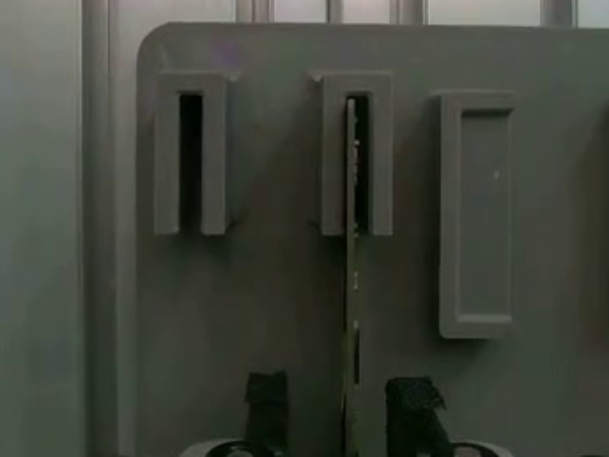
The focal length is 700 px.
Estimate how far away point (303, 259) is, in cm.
17.4
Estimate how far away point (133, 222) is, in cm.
17.9
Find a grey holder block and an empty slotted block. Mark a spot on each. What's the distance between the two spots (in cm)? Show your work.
Grey holder block: pixel (377, 153), depth ≈ 15.4 cm
Empty slotted block: pixel (188, 156), depth ≈ 15.6 cm
Gap across the image ≈ 4.2 cm
Depth gap = 15.6 − 15.4 = 0.2 cm
Straight-line distance = √(gap across the image² + depth gap²) = √(4.2² + 0.2²) = 4.2 cm
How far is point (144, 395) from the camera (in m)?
0.174
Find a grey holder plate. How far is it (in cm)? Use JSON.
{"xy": [562, 408], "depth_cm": 17.5}
